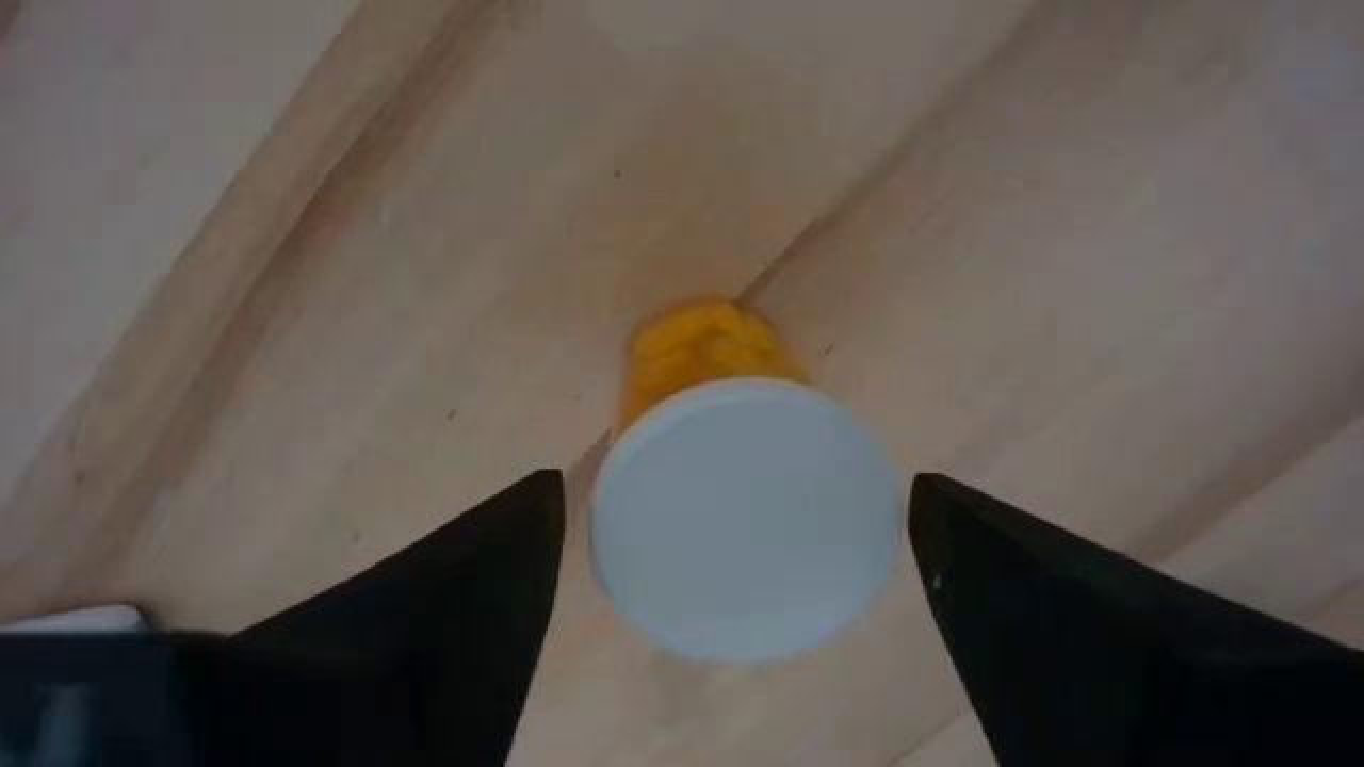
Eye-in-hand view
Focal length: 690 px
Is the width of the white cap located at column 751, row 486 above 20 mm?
yes
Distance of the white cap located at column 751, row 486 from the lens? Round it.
about 9 cm
